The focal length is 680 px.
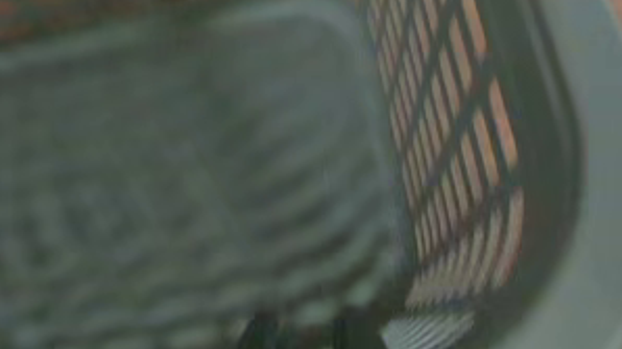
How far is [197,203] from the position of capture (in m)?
0.423

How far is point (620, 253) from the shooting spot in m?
0.139

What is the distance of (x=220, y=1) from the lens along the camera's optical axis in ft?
1.448

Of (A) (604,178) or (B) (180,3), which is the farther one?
(B) (180,3)

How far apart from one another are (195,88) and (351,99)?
4.05 inches

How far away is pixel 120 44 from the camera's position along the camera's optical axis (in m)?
0.454

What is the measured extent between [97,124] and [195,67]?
0.242 ft

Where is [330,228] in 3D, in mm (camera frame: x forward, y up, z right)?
(409, -31, 12)

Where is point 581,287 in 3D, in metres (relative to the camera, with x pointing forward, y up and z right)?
(0.139, -0.022, 0.054)

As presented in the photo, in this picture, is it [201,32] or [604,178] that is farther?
[201,32]

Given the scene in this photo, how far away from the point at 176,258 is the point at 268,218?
60 mm

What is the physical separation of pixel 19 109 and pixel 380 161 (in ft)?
0.796

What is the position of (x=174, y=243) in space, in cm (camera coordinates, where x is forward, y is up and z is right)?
(41.9, -4.0, -8.3)

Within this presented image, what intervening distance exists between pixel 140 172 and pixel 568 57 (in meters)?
0.327

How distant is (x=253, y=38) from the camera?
0.442 meters

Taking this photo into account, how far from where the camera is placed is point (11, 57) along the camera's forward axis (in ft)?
1.506

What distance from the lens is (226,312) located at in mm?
403

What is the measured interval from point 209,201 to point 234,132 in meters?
0.046

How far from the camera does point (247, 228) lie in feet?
1.364

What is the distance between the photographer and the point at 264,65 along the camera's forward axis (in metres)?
0.438
